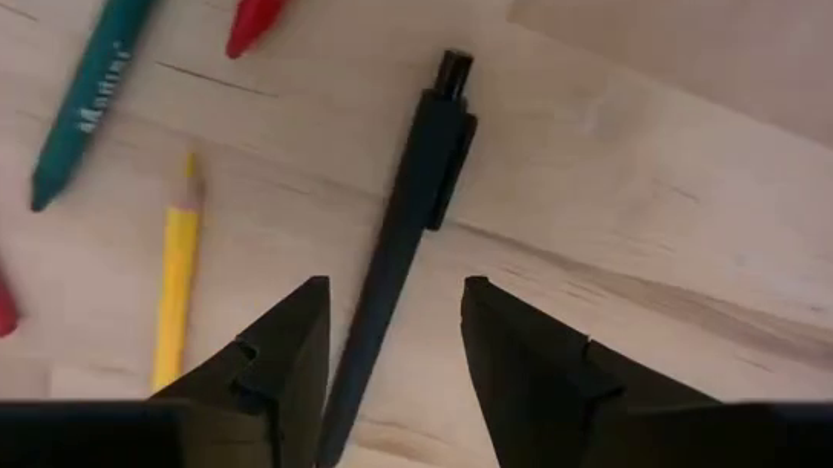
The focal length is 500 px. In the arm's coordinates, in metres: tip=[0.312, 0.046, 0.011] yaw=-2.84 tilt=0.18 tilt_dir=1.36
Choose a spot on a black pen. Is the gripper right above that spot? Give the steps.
Black pen: pixel (395, 245)
Going straight down, the gripper lands at: (402, 254)
Error right in the image ≈ -0.001 m
Error up in the image ≈ 0.003 m
Image right, in the arm's axes = (cos(yaw), sin(yaw)) = (cos(-2.84), sin(-2.84)) = (-0.955, -0.297)
Image up, in the arm's axes = (-sin(yaw), cos(yaw)) = (0.297, -0.955)
Move = error right * image right + error up * image up = -0.001 * (-0.955, -0.297) + 0.003 * (0.297, -0.955) = (0.002, -0.003) m
Target = tip + move = (0.312, 0.046) + (0.002, -0.003) = (0.314, 0.043) m
Length of the move = sqrt(0.002^2 + (-0.003)^2) = 0.004 m
Lined up (within 0.02 m)? 0.004 < 0.02, so yes
